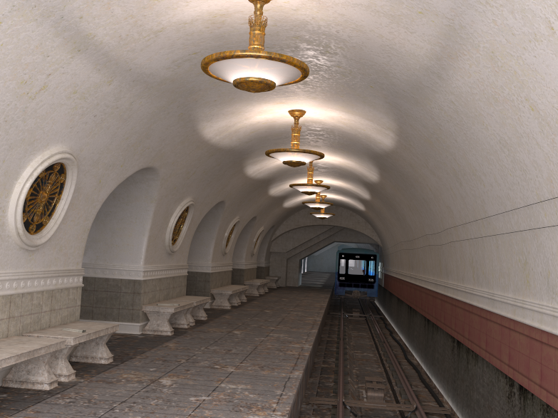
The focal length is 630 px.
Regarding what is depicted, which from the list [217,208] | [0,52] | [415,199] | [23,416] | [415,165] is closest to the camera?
[0,52]

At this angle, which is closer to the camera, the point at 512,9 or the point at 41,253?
the point at 512,9

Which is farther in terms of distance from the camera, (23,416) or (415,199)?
(415,199)

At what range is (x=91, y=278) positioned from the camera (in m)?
11.5

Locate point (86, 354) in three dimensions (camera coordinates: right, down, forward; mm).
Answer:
(-2565, 1938, 8389)

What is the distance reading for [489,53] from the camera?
5066mm

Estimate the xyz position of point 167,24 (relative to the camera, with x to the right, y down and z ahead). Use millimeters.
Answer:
(-1123, -1852, 6335)

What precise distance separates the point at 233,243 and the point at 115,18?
14820mm

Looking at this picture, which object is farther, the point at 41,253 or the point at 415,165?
the point at 415,165

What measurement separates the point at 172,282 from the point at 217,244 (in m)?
4.33

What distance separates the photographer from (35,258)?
7.42 m

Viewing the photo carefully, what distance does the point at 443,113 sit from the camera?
285 inches

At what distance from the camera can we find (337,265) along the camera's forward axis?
32.1 metres

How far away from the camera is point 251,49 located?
582 cm

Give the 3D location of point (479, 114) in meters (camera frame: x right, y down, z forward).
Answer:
(1.99, -0.94, 6.30)

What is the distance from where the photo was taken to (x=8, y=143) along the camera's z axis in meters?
6.14

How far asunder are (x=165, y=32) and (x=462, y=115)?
3.24 metres

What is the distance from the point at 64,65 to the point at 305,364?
5.36 m

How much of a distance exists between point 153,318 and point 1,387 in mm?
4902

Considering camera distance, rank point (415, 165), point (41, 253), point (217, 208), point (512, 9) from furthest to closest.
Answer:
point (217, 208) → point (415, 165) → point (41, 253) → point (512, 9)

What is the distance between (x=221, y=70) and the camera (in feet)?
18.7

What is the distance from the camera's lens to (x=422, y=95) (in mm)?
7257

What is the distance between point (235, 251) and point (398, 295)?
6.09 m
